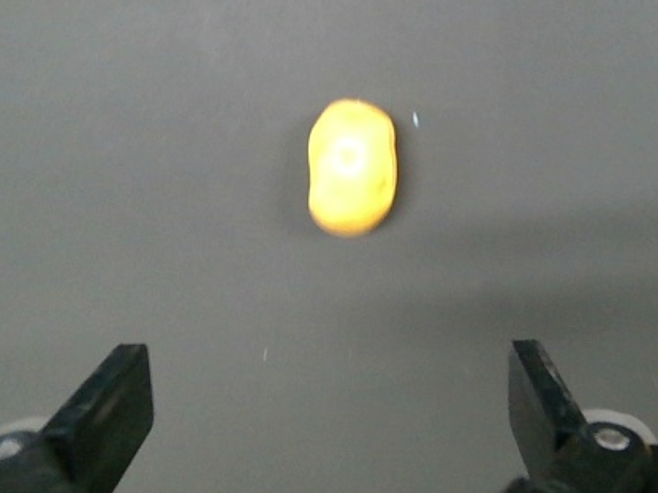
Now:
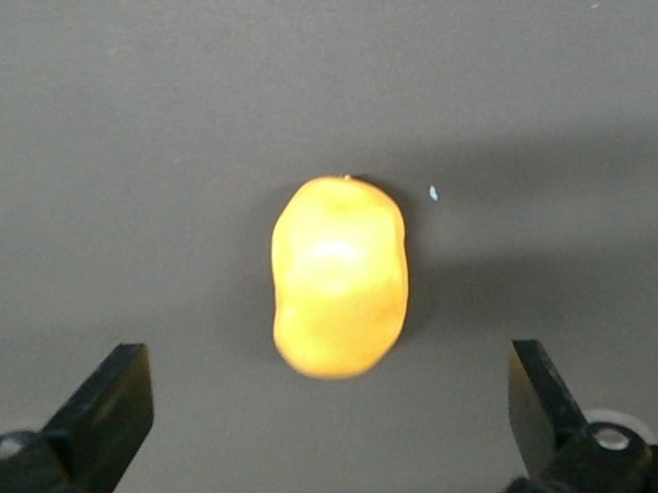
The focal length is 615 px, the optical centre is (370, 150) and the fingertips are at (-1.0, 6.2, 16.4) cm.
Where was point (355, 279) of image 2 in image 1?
[362, 163]
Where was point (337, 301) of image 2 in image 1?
[350, 177]
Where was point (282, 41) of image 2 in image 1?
[318, 16]
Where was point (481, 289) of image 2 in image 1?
[448, 187]
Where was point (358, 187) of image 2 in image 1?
[365, 106]
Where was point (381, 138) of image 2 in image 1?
[382, 80]
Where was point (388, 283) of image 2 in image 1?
[383, 166]
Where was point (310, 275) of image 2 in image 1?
[333, 160]
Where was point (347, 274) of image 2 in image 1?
[357, 159]
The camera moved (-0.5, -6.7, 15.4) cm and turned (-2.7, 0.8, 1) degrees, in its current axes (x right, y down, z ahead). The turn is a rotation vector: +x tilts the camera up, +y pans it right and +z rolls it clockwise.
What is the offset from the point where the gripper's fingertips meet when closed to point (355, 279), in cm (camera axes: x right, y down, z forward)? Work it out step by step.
In image 1: (362, 163)
Lens distortion: small
Without the rotation = (362, 163) rotated by (2.7, -0.8, -1) degrees = (353, 134)
Shift in y = 134 - 279 = -145 px
Pixels from centre = 134 - 150 = -16 px
Depth = (focal length * move down - pixels from centre * move ahead) / shift = (615 * (-6.7) - (-16) * 15.4) / (-145) = (-4120.5 - (-246.4)) / (-145) = -3874.1 / (-145) = 26.7 cm
Right of the camera = (x - centre x) * depth / focal length = (355 - 370) * 26.7 / 615 = -0.7 cm
Down from the camera = (y - centre y) * depth / focal length = (279 - 150) * 26.7 / 615 = 5.6 cm
From the fingertips = (right, down, depth) - fingertips = (-0.7, 5.6, 26.7) - (-1.0, 6.2, 16.4) = (0.3, -0.6, 10.3) cm
If I closed now, would that point be between the fingertips? no
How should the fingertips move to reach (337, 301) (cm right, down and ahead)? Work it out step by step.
In image 1: (350, 177)
Lens distortion: small
Without the rotation = (350, 177) rotated by (2.7, -0.8, -1) degrees = (342, 148)
Shift in y = 148 - 301 = -153 px
Pixels from centre = 148 - 150 = -2 px
Depth = (focal length * move down - pixels from centre * move ahead) / shift = (615 * (-6.7) - (-2) * 15.4) / (-153) = (-4120.5 - (-30.8)) / (-153) = -4089.7 / (-153) = 26.7 cm
Right of the camera = (x - centre x) * depth / focal length = (337 - 370) * 26.7 / 615 = -1.4 cm
Down from the camera = (y - centre y) * depth / focal length = (301 - 150) * 26.7 / 615 = 6.6 cm
From the fingertips = (right, down, depth) - fingertips = (-1.4, 6.6, 26.7) - (-1.0, 6.2, 16.4) = (-0.4, 0.4, 10.3) cm
If I closed now, would that point be between the fingertips? no
